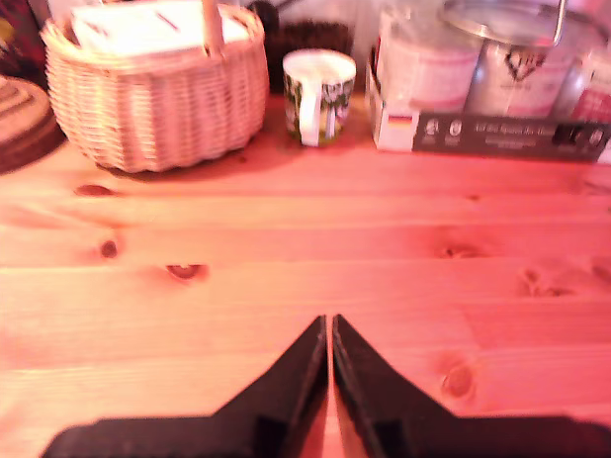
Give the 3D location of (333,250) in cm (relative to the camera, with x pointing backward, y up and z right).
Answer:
(-39.6, -1.9, 2.5)

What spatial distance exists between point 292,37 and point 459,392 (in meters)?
0.49

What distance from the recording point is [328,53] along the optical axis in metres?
0.54

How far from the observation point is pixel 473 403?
0.960 ft

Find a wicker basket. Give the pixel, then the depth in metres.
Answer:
[154,99], 0.408 metres

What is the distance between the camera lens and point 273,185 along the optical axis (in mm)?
467

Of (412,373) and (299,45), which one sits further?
(299,45)

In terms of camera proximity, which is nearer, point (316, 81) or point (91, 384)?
point (91, 384)

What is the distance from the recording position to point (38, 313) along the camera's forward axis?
33.2 centimetres

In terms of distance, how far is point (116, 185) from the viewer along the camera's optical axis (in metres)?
0.46

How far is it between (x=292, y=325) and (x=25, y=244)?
24.2 centimetres

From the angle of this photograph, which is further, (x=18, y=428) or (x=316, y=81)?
(x=316, y=81)

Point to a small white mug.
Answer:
(319, 97)

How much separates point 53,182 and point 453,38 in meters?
0.44

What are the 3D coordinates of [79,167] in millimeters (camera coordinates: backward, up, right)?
(-475, 65, -238)

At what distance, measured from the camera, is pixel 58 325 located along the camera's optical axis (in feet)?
1.06

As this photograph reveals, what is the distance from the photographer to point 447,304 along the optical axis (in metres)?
0.35

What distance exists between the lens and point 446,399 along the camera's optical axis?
11.56 inches

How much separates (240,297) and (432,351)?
0.15m
